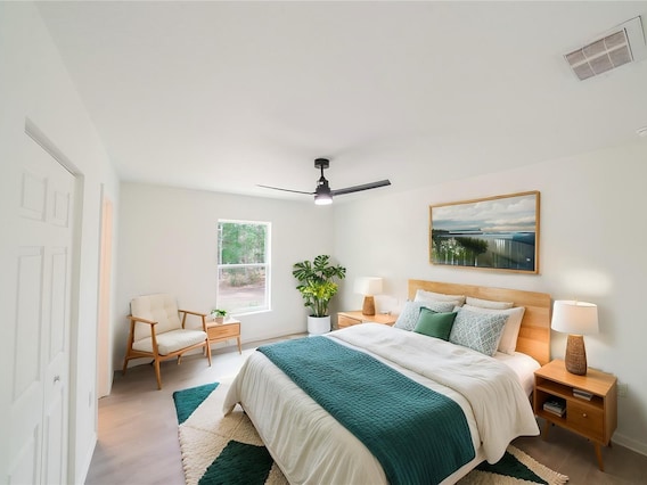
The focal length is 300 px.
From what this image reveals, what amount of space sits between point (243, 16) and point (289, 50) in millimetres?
246

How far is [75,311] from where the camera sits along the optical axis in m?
1.83

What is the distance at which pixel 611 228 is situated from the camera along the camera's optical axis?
2.48 metres

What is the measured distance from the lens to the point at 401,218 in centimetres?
440

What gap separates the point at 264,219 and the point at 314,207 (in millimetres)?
1006

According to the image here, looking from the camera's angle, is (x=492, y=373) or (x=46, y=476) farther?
(x=492, y=373)

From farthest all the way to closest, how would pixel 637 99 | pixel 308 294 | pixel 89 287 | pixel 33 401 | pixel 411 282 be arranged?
pixel 308 294 → pixel 411 282 → pixel 89 287 → pixel 637 99 → pixel 33 401

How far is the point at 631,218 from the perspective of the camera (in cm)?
237

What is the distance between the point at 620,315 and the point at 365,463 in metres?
2.49

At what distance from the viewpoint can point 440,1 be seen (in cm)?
106

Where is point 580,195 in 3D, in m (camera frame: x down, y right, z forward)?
(-0.43, 2.36, 2.67)

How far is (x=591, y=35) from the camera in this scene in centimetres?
120

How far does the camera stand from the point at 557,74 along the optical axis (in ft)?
4.81

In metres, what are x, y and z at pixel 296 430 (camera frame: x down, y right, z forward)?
(1.21, -0.17, 1.93)

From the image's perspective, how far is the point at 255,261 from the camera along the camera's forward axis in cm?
518

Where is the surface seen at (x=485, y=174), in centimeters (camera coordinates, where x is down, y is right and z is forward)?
(-77, 186, 336)

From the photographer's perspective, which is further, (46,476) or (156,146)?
(156,146)

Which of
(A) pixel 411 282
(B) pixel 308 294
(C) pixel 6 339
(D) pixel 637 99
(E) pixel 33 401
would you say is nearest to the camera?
(C) pixel 6 339

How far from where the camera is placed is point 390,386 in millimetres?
2108

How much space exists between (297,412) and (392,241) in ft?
10.1

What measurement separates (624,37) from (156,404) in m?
4.25

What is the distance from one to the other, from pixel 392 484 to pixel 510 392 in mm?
1297

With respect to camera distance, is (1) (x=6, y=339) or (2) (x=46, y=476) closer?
(1) (x=6, y=339)
